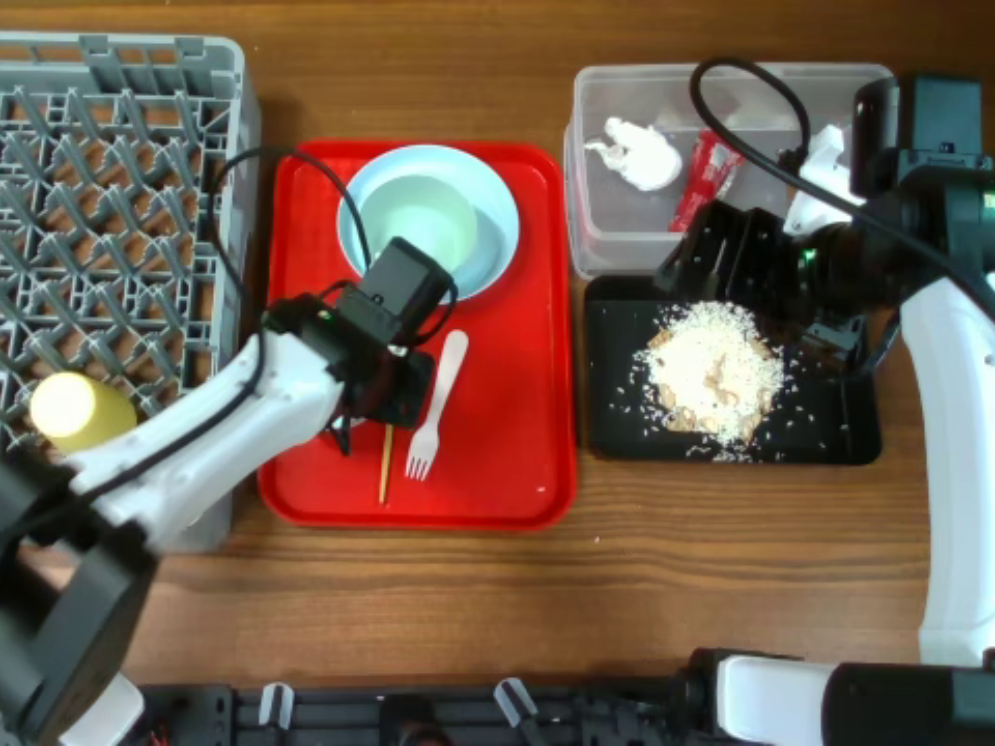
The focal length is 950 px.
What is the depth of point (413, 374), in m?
0.766
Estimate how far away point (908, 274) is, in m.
0.469
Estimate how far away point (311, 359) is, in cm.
56.8
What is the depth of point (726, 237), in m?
0.633
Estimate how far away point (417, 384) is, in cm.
76.4
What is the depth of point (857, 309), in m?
0.561
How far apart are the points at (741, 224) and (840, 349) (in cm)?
10.7
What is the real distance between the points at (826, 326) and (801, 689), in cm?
23.2
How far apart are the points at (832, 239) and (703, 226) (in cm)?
8.7
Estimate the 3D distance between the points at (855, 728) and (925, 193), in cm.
26.2
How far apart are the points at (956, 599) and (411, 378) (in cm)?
42.6
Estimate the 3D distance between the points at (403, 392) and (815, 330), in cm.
30.5
